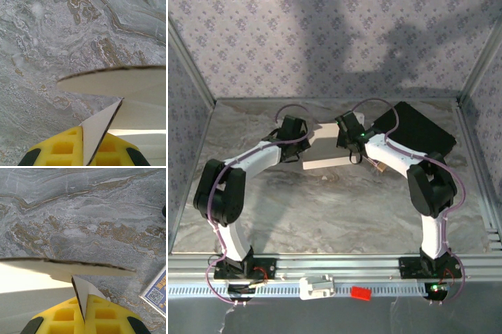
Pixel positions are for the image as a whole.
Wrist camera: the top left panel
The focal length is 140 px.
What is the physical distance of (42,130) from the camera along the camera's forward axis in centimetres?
16.2

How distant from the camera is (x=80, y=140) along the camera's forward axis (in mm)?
70

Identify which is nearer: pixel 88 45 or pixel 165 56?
pixel 88 45

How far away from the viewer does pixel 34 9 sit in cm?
18.1

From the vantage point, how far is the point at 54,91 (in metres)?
0.174

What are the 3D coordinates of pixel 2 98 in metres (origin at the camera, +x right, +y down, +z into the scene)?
(-0.092, 0.017, 0.152)

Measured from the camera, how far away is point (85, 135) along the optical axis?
74 mm

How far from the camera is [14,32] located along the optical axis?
0.551 feet

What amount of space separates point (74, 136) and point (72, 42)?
147 mm

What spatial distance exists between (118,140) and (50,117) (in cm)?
11.5

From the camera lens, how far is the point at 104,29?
0.216 metres

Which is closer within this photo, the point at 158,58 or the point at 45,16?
the point at 45,16

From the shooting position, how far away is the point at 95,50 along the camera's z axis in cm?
20.4

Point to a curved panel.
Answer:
[131, 81]

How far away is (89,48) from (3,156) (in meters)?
0.172

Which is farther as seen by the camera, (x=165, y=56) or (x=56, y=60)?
(x=165, y=56)

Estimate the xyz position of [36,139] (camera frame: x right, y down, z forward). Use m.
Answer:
(-0.055, 0.067, 0.158)
